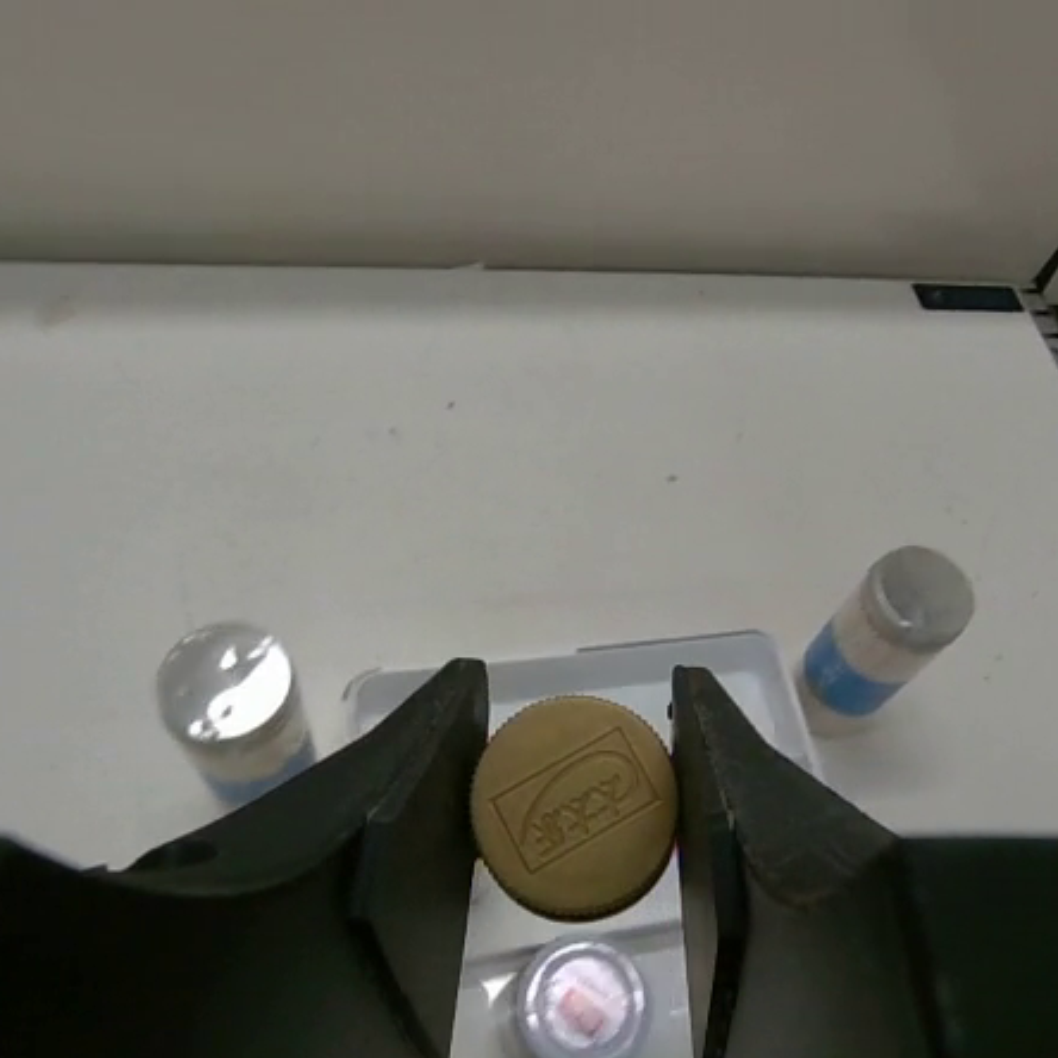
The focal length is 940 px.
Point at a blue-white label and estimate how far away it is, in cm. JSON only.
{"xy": [839, 689], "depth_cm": 56.5}
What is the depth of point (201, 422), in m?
0.65
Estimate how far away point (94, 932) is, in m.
0.04
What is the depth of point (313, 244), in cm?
74.1
